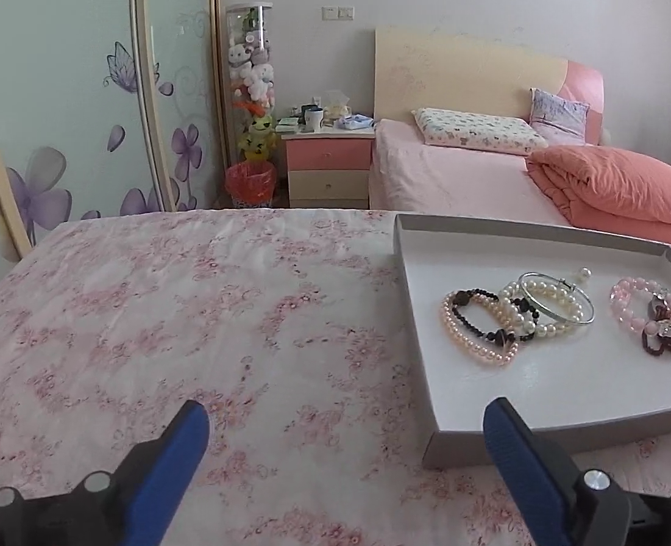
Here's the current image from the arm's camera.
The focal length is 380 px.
what depth is the flowered tablecloth near (x=166, y=335) at
Answer in inches. No need to be exact. Leave out the unit. -> 9
depth check: the spot at (x=234, y=151) beyond the spot at (x=313, y=131)? -> Yes
Measure the flowered tablecloth near (x=166, y=335) to the spot at (x=234, y=151), straight line. Answer in inches. No need to be exact. Leave out the unit. -> 83
Looking at this photo, what's the depth of the spot at (x=50, y=218) (inches)? No need to be exact. Leave out the unit. -> 30
What's the distance to the spot at (x=637, y=157) from the camera position (inches)? No need to be exact. Leave out the unit. -> 41
